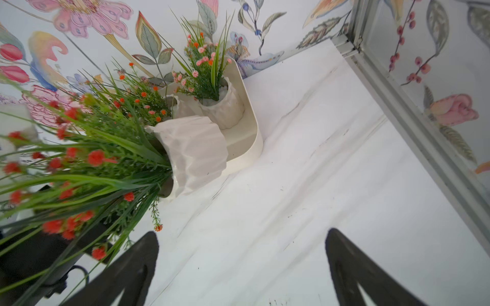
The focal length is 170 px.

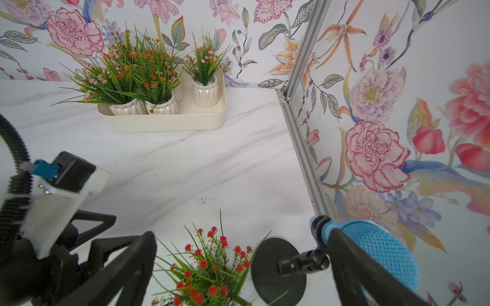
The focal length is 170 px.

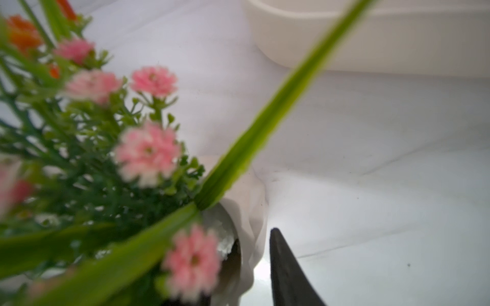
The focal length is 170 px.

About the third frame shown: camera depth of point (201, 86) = 173 mm.
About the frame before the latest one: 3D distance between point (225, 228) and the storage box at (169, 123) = 317 mm.
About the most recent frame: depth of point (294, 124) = 153 mm.
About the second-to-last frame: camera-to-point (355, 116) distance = 412 mm.
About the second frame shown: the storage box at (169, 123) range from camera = 504 mm.
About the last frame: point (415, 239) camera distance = 133 mm.
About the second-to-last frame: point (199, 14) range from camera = 526 mm.
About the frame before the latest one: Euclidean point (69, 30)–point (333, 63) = 807 mm.
